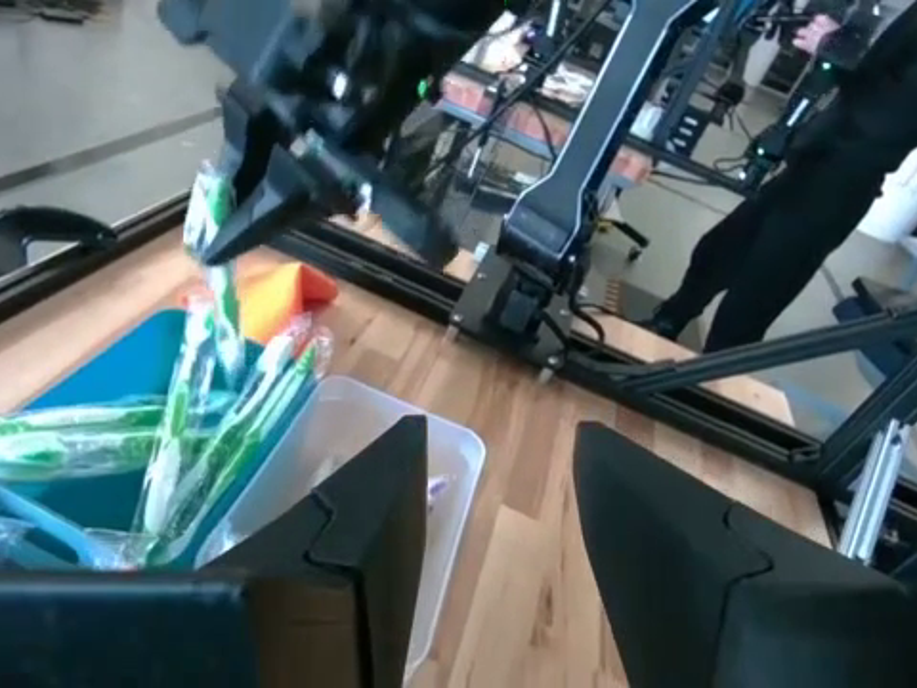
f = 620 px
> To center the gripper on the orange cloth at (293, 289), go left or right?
It's left for the orange cloth at (293, 289).
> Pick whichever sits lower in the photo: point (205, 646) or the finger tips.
In the photo, point (205, 646) appears lower than the finger tips.
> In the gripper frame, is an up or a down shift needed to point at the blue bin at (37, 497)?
The gripper should go down.
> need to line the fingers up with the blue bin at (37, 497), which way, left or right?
I'm going with left.
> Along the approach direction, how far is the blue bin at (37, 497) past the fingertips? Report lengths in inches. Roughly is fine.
Approx. 7 inches.
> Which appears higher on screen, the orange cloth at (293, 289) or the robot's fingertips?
In the camera image, the orange cloth at (293, 289) appears higher than the robot's fingertips.
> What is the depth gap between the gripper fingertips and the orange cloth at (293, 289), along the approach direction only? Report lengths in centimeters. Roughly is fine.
Approximately 40 centimeters.
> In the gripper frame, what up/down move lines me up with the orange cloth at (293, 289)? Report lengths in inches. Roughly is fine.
It's 3 inches down.
